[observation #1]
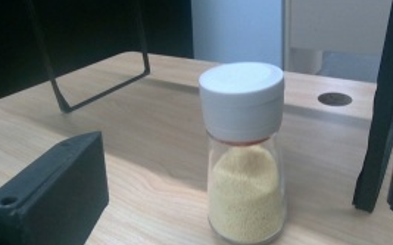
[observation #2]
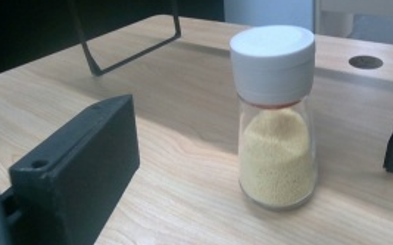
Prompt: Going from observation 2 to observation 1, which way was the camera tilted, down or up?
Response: Up

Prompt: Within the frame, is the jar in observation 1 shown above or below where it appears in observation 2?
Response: Below

